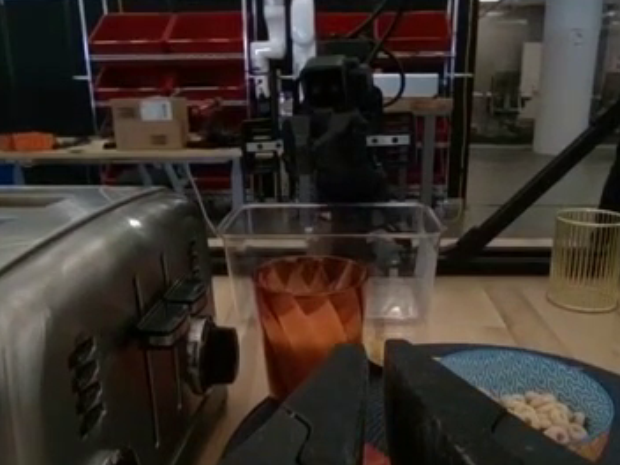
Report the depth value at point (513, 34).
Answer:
17.6 ft
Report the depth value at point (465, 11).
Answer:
16.4 ft
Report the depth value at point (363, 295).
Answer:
1.4 ft
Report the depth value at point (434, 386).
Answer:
0.3 ft
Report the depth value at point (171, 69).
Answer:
15.0 ft
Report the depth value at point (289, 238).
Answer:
2.0 ft
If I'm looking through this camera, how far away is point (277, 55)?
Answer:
8.9 ft
